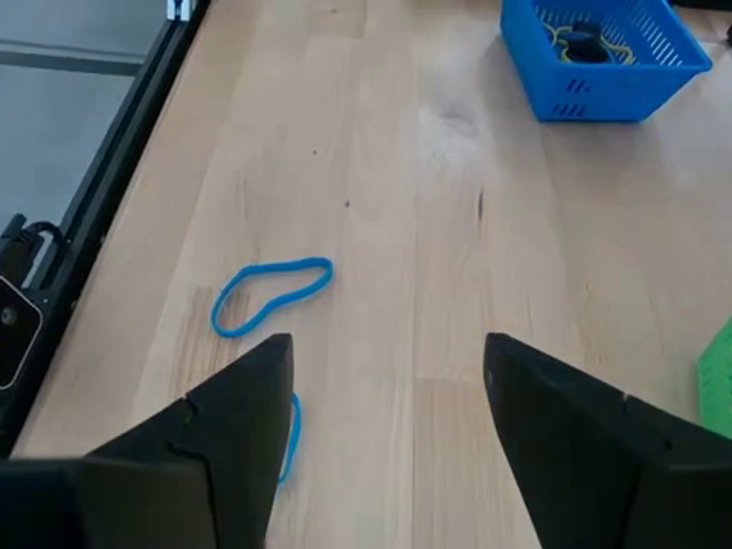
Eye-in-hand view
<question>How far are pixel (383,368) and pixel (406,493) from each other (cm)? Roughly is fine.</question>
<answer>6 cm</answer>
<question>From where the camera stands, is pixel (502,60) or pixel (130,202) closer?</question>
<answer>pixel (130,202)</answer>
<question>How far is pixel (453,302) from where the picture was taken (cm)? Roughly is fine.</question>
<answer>29 cm</answer>
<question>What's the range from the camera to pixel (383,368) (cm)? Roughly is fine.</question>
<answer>27 cm</answer>
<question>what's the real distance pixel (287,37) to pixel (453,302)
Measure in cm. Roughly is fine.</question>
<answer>28 cm</answer>
